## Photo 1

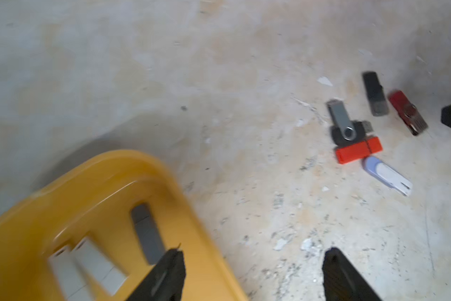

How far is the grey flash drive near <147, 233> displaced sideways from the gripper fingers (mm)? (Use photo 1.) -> I'd say 108 mm to the left.
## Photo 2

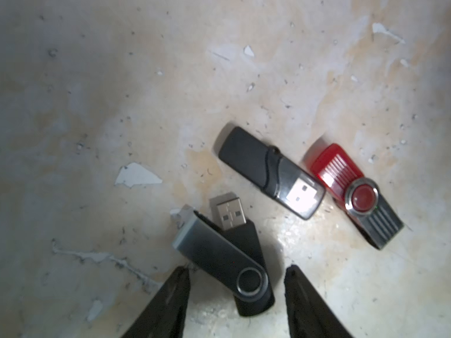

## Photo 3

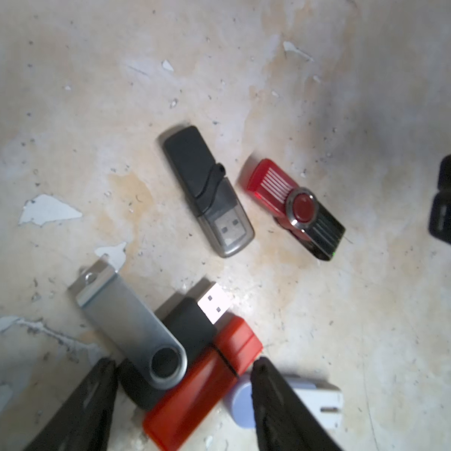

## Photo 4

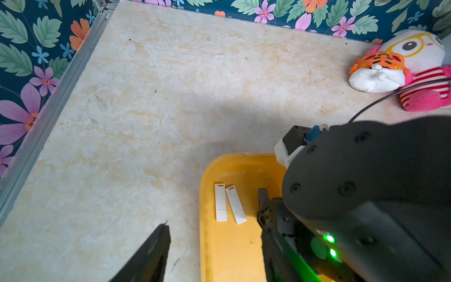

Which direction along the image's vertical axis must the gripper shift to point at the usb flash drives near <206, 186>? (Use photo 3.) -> Head up to aim at the usb flash drives near <206, 186>.
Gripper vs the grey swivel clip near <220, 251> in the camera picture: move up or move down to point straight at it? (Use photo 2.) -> The gripper should go up.
